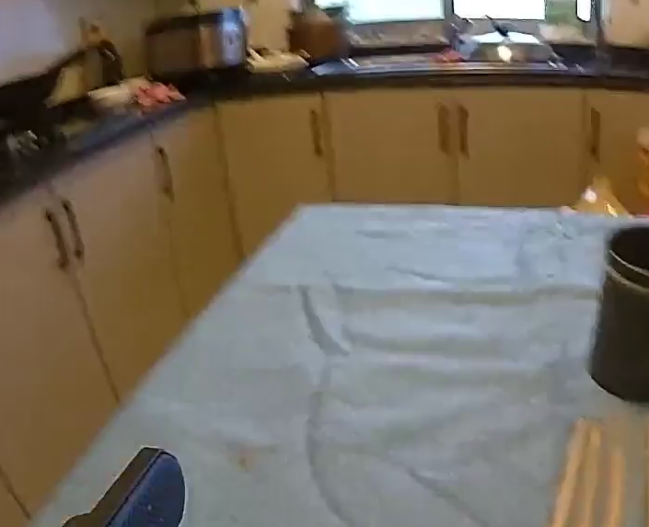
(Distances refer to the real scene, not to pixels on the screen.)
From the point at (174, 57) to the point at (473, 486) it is 65.1 inches.
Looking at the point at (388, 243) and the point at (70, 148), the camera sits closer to the point at (388, 243).
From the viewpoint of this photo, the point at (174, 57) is 64.9 inches away.
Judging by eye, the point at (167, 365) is 17.6 inches from the camera.
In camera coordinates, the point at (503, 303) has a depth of 18.9 inches.
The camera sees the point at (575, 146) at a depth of 56.7 inches.
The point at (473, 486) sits 11.8 inches from the camera.
